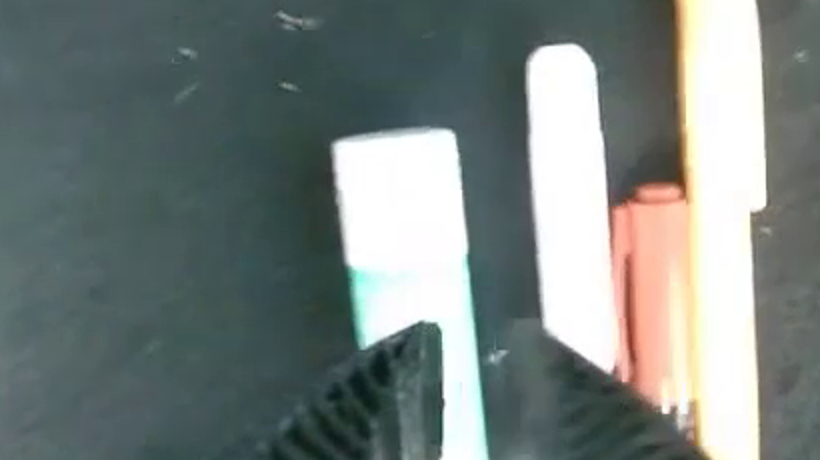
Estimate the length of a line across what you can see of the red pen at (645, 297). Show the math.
Actual size ≈ 1.3 cm
Edges: (617, 297), (685, 297)
Size in pixels = 685 − 617 = 68 px
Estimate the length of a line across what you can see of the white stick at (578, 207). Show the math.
Actual size ≈ 1.5 cm
Edges: (532, 211), (608, 205)
Size in pixels = √((608 − 532)² + (211 − 205)²) = 76 px
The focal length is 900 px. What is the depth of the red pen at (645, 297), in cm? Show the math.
Depth = focal length × actual size / size in pixels = 900 × 1.3 / 68 = 17.2 cm
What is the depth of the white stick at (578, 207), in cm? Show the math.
Depth = focal length × actual size / size in pixels = 900 × 1.5 / 76 = 17.8 cm
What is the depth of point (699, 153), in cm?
17.3
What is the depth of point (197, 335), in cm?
17.3
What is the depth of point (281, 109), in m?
0.169
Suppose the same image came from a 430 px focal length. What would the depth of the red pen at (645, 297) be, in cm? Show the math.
Depth = focal length × actual size / size in pixels = 430 × 1.3 / 68 = 8.2 cm
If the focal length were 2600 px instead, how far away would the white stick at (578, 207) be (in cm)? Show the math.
Depth = focal length × actual size / size in pixels = 2600 × 1.5 / 76 = 51.3 cm
